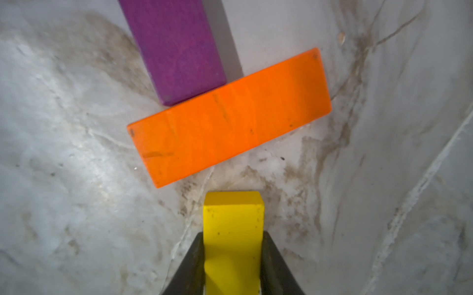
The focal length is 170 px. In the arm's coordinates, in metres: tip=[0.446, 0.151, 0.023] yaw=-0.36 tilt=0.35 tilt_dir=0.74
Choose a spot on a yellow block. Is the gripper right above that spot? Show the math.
Yellow block: at (233, 212)
Going straight down, the gripper lands at: (234, 240)
Gap right in the image: about -0.002 m
Gap up in the image: about 0.023 m
Image right, in the arm's axes = (cos(yaw), sin(yaw)) = (cos(-0.36), sin(-0.36)) = (0.936, -0.352)
Image up, in the arm's axes = (-sin(yaw), cos(yaw)) = (0.352, 0.936)
Move = gap right * image right + gap up * image up = -0.002 * (0.936, -0.352) + 0.023 * (0.352, 0.936) = (0.006, 0.022) m
New position = tip + move = (0.446, 0.151) + (0.006, 0.022) = (0.452, 0.173) m
Distance to move = sqrt(0.006^2 + 0.022^2) = 0.023 m
Lined up (within 0.02 m)? 0.023 >= 0.02, so no
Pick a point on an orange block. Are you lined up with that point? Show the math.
Orange block: at (227, 118)
Going straight down, the gripper lands at: (234, 240)
Gap right in the image: about -0.005 m
Gap up in the image: about 0.065 m
Image right, in the arm's axes = (cos(yaw), sin(yaw)) = (cos(-0.36), sin(-0.36)) = (0.936, -0.352)
Image up, in the arm's axes = (-sin(yaw), cos(yaw)) = (0.352, 0.936)
Move = gap right * image right + gap up * image up = -0.005 * (0.936, -0.352) + 0.065 * (0.352, 0.936) = (0.018, 0.063) m
New position = tip + move = (0.446, 0.151) + (0.018, 0.063) = (0.464, 0.214) m
Distance to move = sqrt(0.018^2 + 0.063^2) = 0.066 m
Lined up (within 0.02 m)? 0.066 >= 0.02, so no
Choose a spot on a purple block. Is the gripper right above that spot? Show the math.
Purple block: at (173, 51)
Going straight down, the gripper lands at: (234, 240)
Gap right in the image: about -0.027 m
Gap up in the image: about 0.088 m
Image right, in the arm's axes = (cos(yaw), sin(yaw)) = (cos(-0.36), sin(-0.36)) = (0.936, -0.352)
Image up, in the arm's axes = (-sin(yaw), cos(yaw)) = (0.352, 0.936)
Move = gap right * image right + gap up * image up = -0.027 * (0.936, -0.352) + 0.088 * (0.352, 0.936) = (0.006, 0.092) m
New position = tip + move = (0.446, 0.151) + (0.006, 0.092) = (0.452, 0.243) m
Distance to move = sqrt(0.006^2 + 0.092^2) = 0.092 m
Lined up (within 0.02 m)? 0.092 >= 0.02, so no
